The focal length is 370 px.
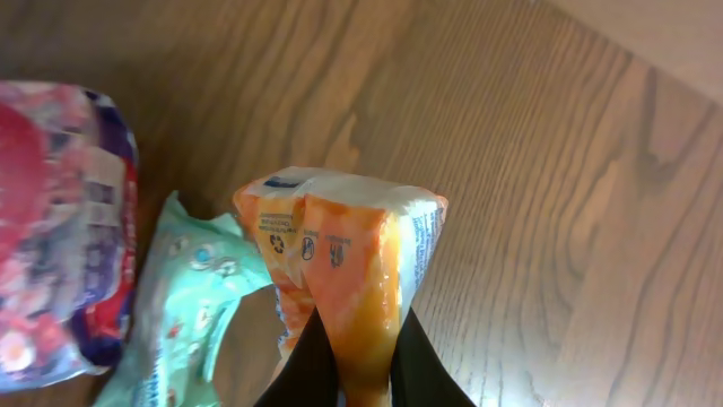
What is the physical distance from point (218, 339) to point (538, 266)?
0.209 meters

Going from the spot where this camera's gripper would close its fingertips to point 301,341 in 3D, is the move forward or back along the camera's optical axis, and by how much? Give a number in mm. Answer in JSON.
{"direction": "back", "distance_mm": 22}

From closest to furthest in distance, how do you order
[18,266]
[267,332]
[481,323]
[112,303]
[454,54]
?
[18,266]
[112,303]
[267,332]
[481,323]
[454,54]

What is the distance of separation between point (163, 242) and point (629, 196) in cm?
32.1

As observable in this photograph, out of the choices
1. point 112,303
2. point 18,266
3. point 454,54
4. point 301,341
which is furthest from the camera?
point 454,54

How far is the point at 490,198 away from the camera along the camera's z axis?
0.254m

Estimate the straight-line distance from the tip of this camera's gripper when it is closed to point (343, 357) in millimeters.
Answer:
25

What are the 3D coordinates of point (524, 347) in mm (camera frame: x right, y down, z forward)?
(111, 97, 243)

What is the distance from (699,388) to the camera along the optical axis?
0.265 metres

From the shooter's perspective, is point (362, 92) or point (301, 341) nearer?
point (301, 341)

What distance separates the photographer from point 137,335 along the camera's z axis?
180 millimetres

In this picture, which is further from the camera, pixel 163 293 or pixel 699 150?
pixel 699 150

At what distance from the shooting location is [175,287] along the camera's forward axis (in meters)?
0.170

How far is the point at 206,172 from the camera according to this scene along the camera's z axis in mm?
220

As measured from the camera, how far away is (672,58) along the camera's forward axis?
30.2cm

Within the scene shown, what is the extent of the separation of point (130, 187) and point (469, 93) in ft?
0.730

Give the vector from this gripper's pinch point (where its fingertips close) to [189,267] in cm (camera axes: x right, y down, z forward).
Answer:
(-8.0, -0.4, 7.8)

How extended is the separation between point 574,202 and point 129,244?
28.8cm

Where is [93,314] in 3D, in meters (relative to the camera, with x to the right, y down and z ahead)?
(-0.118, 0.050, 0.162)

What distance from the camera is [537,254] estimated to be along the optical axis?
25.5 cm

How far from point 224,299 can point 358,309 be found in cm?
13.3

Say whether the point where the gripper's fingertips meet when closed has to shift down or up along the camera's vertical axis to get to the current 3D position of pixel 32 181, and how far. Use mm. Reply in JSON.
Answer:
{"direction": "up", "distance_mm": 43}

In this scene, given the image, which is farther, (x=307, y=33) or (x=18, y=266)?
(x=307, y=33)

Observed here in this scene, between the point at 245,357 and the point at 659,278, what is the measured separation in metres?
0.298

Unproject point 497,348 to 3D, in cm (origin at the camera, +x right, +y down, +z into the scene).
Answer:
(9.2, 9.7, 24.0)

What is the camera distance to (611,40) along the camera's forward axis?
29.4cm

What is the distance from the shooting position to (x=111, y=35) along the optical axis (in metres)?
0.221
